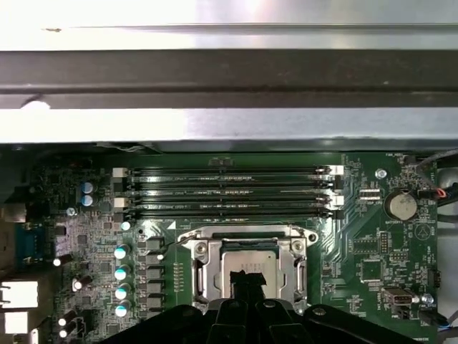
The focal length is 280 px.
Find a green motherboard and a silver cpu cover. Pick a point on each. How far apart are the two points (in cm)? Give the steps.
Green motherboard: at (373, 254), depth ≈ 21.1 cm
Silver cpu cover: at (273, 251), depth ≈ 20.2 cm
Gap across the image ≈ 7.7 cm
Depth gap = 21.1 − 20.2 = 0.9 cm
Straight-line distance = √(gap across the image² + depth gap²) = √(7.7² + 0.9²) = 7.8 cm
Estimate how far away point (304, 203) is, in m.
0.206
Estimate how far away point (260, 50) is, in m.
0.057
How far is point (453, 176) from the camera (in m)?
0.227
